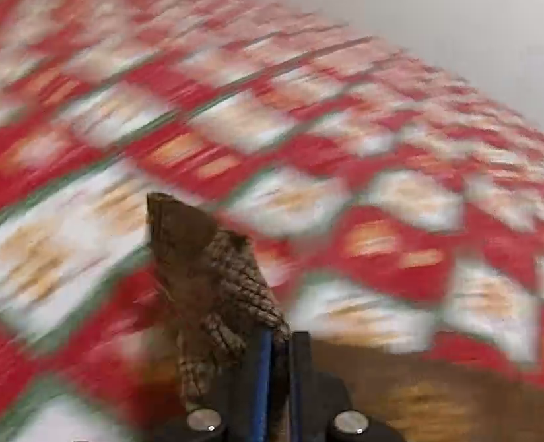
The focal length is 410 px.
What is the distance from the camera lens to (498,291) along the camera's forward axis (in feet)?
0.919

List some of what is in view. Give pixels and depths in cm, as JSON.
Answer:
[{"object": "bedspread", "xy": [39, 161], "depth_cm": 25.6}]

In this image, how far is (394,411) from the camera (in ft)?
0.561

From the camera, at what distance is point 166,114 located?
0.361m

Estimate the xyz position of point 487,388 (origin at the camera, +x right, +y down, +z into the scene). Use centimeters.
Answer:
(12.4, 9.5, 19.4)

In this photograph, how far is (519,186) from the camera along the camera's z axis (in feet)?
1.605

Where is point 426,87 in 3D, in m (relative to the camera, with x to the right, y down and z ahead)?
(0.328, -0.289, 0.789)

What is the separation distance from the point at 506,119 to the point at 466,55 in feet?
3.280

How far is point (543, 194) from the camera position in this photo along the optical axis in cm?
51.4

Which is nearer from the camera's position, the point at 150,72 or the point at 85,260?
the point at 85,260

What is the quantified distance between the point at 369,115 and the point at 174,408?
449 mm

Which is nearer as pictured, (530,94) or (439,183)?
(439,183)

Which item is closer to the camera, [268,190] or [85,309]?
[85,309]

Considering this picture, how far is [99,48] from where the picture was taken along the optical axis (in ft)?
1.480

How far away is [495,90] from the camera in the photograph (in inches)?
66.69

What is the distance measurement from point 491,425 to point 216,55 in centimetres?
52.4

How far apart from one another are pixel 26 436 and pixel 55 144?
0.222 meters

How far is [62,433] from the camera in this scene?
132 millimetres
